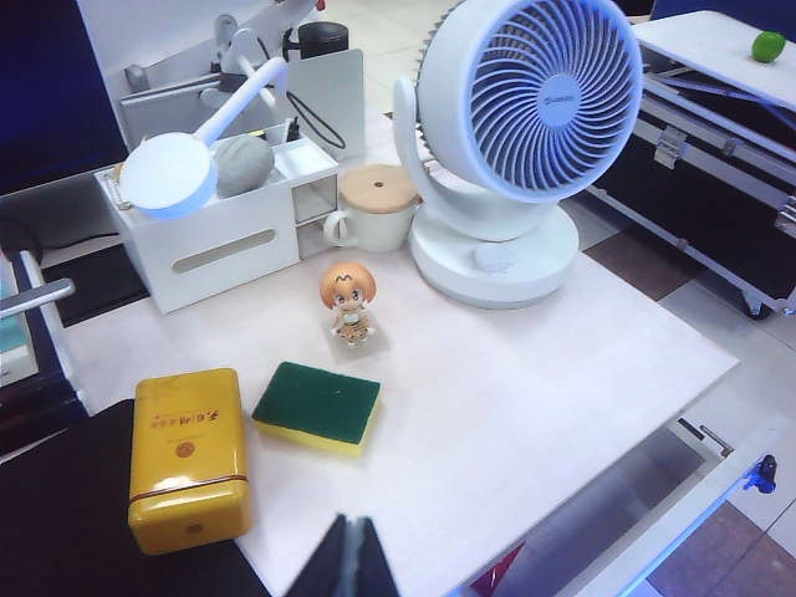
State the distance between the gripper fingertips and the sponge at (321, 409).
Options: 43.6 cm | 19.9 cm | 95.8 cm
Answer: 43.6 cm
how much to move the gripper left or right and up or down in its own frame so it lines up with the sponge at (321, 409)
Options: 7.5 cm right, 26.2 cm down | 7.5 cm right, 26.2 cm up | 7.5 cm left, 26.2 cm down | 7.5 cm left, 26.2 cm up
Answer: 7.5 cm left, 26.2 cm down
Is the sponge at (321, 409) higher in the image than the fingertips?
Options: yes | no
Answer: yes
